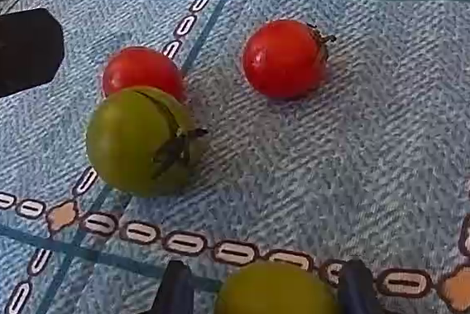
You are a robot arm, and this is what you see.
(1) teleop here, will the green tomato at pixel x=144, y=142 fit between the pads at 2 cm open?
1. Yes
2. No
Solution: 2. No
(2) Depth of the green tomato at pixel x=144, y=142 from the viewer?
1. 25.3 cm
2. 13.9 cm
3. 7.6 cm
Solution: 2. 13.9 cm
